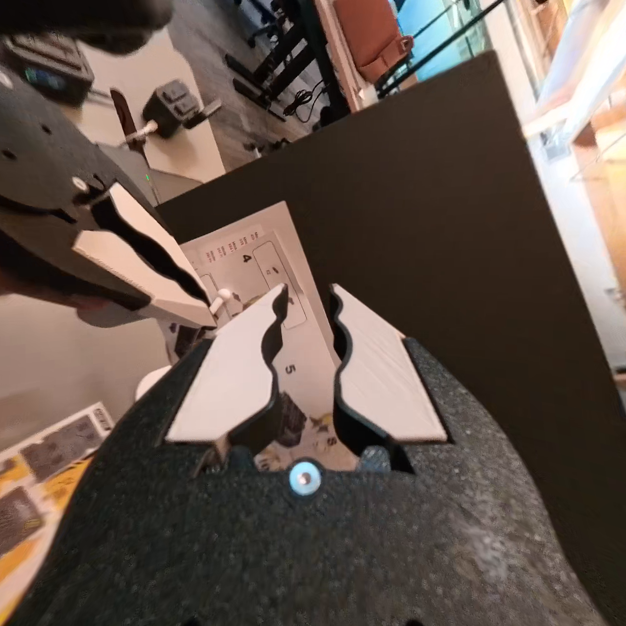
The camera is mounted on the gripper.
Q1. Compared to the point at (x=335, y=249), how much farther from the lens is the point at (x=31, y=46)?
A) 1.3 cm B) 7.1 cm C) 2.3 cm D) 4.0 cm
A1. B

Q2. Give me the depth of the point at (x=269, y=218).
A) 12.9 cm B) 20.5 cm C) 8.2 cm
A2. B

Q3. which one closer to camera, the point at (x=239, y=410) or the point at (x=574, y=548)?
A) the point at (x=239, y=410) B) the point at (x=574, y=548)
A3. A

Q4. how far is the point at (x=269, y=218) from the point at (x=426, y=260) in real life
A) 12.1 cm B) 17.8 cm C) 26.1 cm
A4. A

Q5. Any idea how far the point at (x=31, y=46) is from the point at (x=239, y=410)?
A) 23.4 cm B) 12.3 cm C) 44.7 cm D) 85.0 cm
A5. C

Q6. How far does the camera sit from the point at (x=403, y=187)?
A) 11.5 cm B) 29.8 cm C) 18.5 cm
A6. C

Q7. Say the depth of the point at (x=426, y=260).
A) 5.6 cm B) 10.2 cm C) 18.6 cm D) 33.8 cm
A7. C

